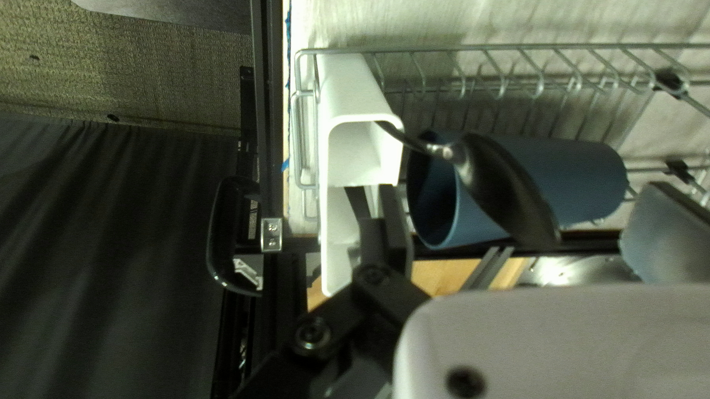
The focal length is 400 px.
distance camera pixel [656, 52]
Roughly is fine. Approx. 13 in.
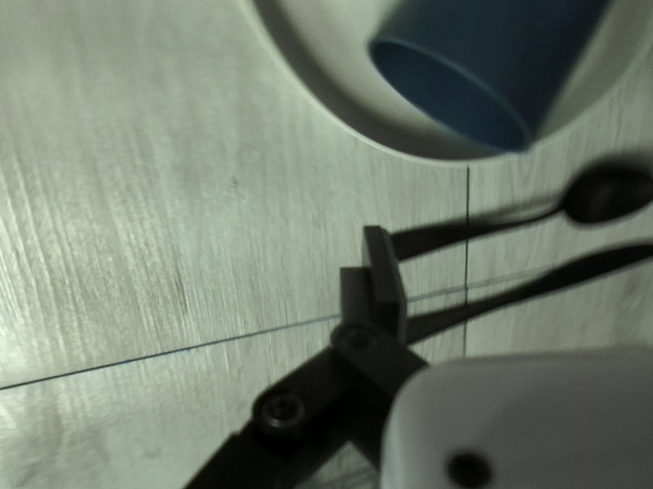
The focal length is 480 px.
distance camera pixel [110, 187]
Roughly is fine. Approx. 10 in.
